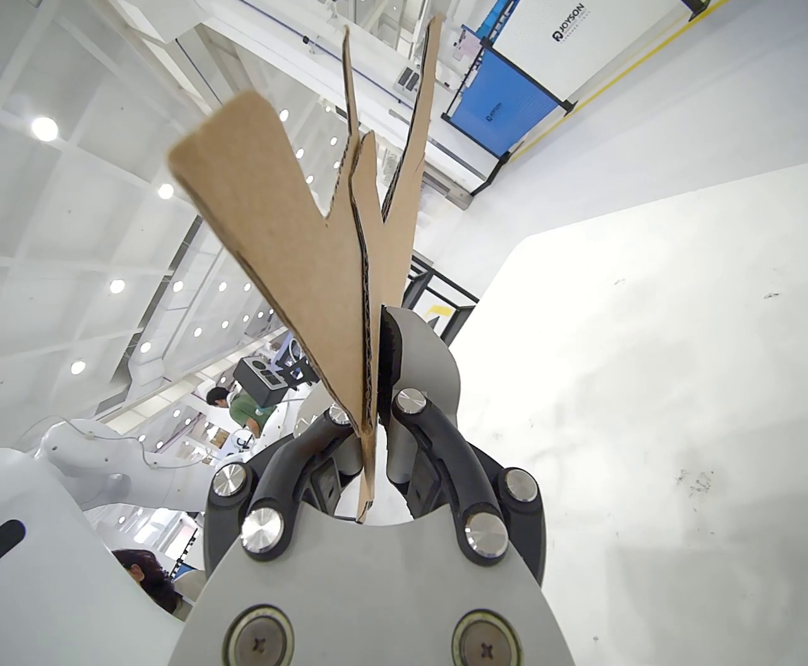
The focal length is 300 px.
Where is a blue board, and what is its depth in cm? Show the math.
Pixel: (503, 105)
Opposite edges: (473, 139), (523, 75)
Apparent size = √((523 − 473)² + (139 − 75)²) = 81 px
Actual size ≈ 84.8 cm
Distance from the camera = focal length × actual size / apparent size = 300 × 84.8 / 81 = 314.1 cm
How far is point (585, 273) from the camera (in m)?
0.46
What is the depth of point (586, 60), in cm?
236.9
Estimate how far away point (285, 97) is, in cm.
413.1
